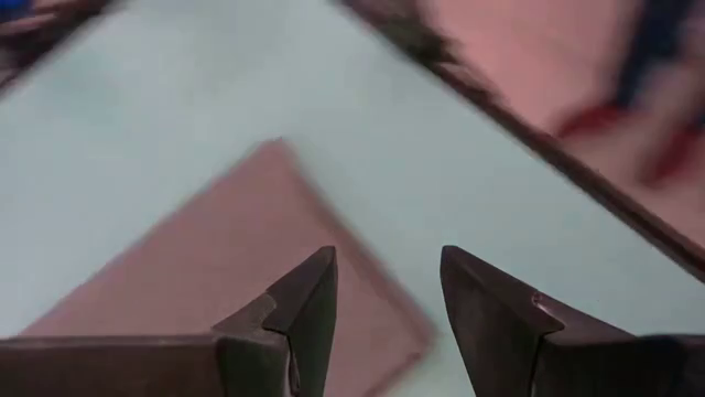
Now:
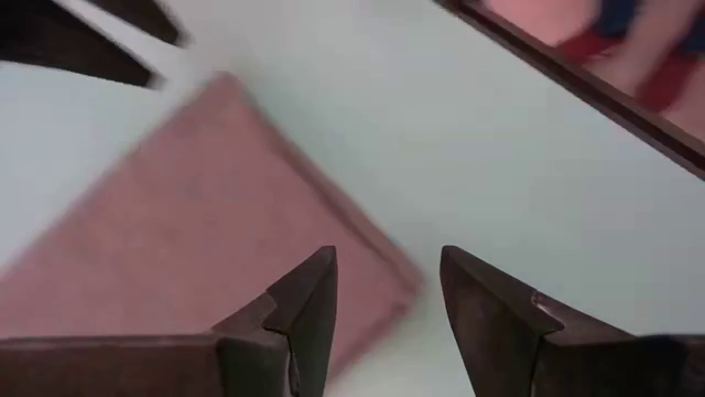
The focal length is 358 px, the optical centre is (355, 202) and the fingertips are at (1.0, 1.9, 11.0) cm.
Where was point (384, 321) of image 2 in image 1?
[400, 369]
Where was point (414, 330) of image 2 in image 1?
[427, 374]
